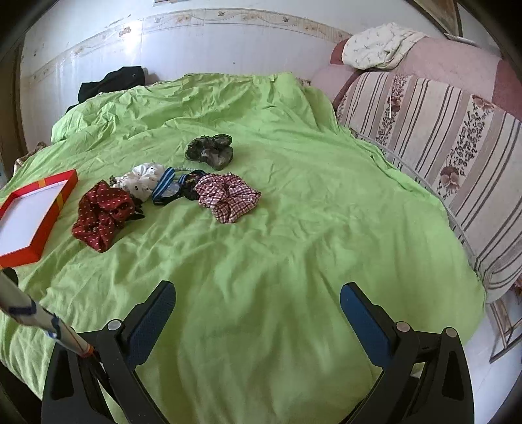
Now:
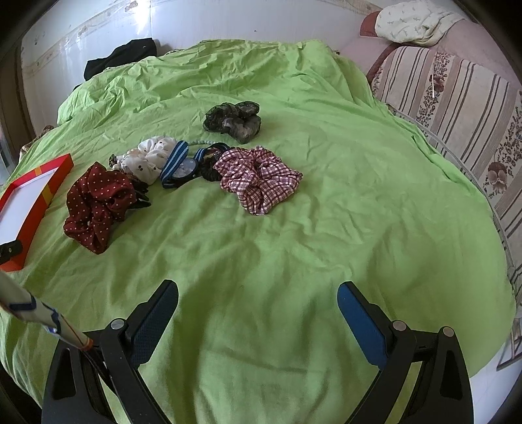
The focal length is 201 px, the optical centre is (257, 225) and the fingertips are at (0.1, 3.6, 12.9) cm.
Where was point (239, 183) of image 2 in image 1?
[212, 199]
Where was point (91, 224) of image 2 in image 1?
[97, 228]
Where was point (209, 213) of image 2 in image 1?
[190, 223]
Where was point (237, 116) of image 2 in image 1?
[213, 147]
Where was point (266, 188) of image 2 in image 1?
[232, 203]
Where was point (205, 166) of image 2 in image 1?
[187, 188]
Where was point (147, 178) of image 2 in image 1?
[142, 196]
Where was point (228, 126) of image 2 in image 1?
[206, 156]
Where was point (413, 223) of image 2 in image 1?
[358, 226]
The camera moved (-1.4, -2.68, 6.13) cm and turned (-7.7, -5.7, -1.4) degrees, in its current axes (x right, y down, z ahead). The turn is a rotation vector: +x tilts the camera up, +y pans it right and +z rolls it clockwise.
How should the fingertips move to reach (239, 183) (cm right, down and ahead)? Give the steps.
Match in image 1: (212, 199)
Lens distortion: small
Without the rotation = (212, 199) rotated by (7.7, 5.7, 1.4) degrees = (233, 171)
Parallax in y = 171 − 183 = -12 px
Pixels from centre = 171 − 225 = -54 px
Depth = (focal length × move down − pixels from centre × move ahead) ÷ parallax = (201 × (-2.68) − (-54) × 6.13) ÷ (-12) = (-538.68 − (-331.02)) ÷ (-12) = -207.66 ÷ (-12) = 17.3 cm
Right of the camera = (x − centre x) × depth ÷ focal length = (239 − 257) × 17.3 ÷ 201 = -1.5 cm
Down from the camera = (y − centre y) × depth ÷ focal length = (183 − 225) × 17.3 ÷ 201 = -3.6 cm
From the fingertips = (right, down, depth) − fingertips = (-1.5, -3.6, 17.3) − (0.1, 3.6, 12.9) = (-1.6, -7.2, 4.4) cm
Between the fingers? no
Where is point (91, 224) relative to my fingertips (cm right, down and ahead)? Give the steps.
Match in image 1: (97, 228)
Lens distortion: significant, but it mostly cancels in the depth
Without the rotation = (97, 228) rotated by (7.7, 5.7, 1.4) degrees = (127, 198)
Parallax in x = 127 − 91 = 36 px
Pixels from centre = 127 − 257 = -130 px
Depth = (focal length × move right − pixels from centre × move ahead) ÷ parallax = (201 × (-1.4) − (-130) × 6.13) ÷ 36 = (-281.4 − (-796.9)) ÷ 36 = 515.5 ÷ 36 = 14.3 cm
Right of the camera ≈ -15.9 cm
Down from the camera ≈ -0.1 cm
From the fingertips = (right, down, depth) − fingertips = (-15.9, -0.1, 14.3) − (0.1, 3.6, 12.9) = (-16.0, -3.7, 1.4) cm
Between the fingers? no
